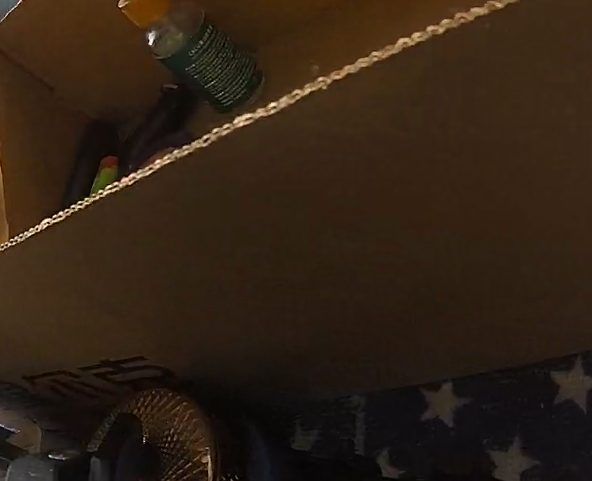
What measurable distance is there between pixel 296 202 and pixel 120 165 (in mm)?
272

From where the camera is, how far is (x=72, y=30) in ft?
1.094

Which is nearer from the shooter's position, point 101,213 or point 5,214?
point 101,213

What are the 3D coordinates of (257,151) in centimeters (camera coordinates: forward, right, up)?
(10.1, -0.6, 1.5)

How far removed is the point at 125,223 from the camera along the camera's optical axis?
0.119 metres

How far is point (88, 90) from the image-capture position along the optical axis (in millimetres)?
372

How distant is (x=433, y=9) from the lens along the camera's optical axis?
0.271 metres

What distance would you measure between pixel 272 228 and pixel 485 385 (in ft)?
0.294

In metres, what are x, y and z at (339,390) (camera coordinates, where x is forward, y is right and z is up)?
(0.186, 0.015, -0.047)

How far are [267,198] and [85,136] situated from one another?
31.0 cm

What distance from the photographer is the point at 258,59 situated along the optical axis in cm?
33.4

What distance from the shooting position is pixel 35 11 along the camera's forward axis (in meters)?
0.322

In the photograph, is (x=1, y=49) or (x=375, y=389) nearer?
(x=375, y=389)

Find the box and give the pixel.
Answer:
(342, 217)

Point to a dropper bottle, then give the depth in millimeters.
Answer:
(191, 42), 288 millimeters

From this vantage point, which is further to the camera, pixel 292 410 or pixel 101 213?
pixel 292 410

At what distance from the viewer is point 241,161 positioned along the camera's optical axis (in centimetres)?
10.3

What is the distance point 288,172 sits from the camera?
105mm

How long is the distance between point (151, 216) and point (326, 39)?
222mm
